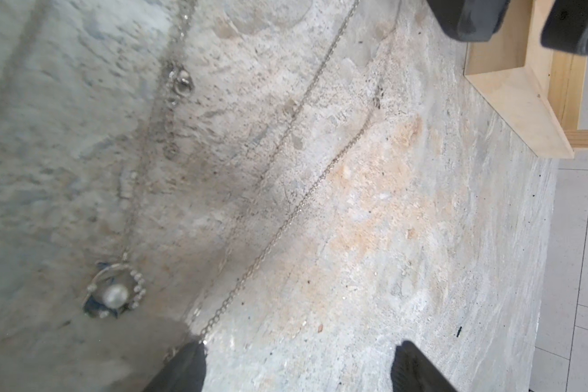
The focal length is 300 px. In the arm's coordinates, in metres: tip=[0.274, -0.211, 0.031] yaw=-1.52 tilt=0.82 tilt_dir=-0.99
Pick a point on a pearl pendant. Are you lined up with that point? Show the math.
Pearl pendant: at (113, 295)
Spot straight below the gripper: (252, 319)
Gap right in the picture ≈ -0.045 m
Gap up in the picture ≈ 0.023 m
Picture right, in the arm's axes = (cos(yaw), sin(yaw)) = (cos(-1.52), sin(-1.52)) = (0.051, -0.999)
Picture up, in the arm's axes = (-sin(yaw), cos(yaw)) = (0.999, 0.051)
Move = gap right × picture right + gap up × picture up = -0.045 × (0.051, -0.999) + 0.023 × (0.999, 0.051) = (0.021, 0.046) m
Goal = tip + move = (0.274, -0.211) + (0.021, 0.046) = (0.295, -0.165) m
Distance to move = √(0.021² + 0.046²) = 0.051 m
Lined up (within 0.02 m)? 0.051 ≥ 0.02, so no
